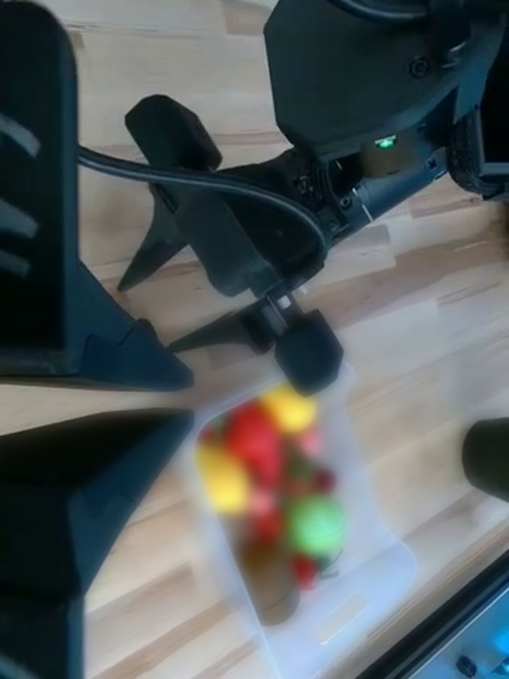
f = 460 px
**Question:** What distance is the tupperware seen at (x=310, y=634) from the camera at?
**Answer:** 39.6 cm

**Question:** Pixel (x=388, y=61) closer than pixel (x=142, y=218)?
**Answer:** yes

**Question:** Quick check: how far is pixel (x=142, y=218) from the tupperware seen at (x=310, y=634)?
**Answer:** 38.2 cm

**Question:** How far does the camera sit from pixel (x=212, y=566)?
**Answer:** 35.6 cm

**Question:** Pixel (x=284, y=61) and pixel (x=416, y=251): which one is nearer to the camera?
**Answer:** pixel (x=284, y=61)

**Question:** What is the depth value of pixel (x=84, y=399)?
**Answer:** 32.0 cm

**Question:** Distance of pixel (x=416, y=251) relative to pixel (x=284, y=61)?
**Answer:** 36.2 cm

